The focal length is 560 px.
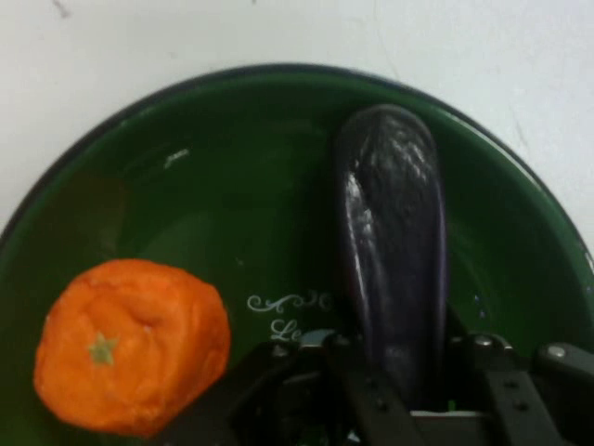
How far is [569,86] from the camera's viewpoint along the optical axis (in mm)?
242

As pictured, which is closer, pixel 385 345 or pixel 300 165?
pixel 385 345

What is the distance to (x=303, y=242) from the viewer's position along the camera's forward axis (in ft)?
0.749

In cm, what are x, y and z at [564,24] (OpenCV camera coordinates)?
(11.6, -8.6, 24.7)

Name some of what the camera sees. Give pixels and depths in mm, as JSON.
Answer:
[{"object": "eggplant", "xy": [390, 241], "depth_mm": 159}, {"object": "orange fruit", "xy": [135, 349], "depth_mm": 177}, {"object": "green plate", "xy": [232, 166], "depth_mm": 231}]

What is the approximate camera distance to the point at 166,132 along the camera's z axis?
0.703 ft

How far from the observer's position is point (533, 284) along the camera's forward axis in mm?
220

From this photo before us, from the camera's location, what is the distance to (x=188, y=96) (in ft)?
0.672

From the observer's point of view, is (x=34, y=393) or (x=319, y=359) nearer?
(x=319, y=359)

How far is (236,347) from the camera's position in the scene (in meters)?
0.222

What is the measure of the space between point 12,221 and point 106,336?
60mm

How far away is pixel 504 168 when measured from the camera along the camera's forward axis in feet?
0.706

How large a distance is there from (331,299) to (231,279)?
0.041m

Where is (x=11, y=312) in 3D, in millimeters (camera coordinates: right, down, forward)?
(-102, 32, 202)

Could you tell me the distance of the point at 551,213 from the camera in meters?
0.212

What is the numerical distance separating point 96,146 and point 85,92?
50mm

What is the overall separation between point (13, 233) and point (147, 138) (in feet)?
0.188

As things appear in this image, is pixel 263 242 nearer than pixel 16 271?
No
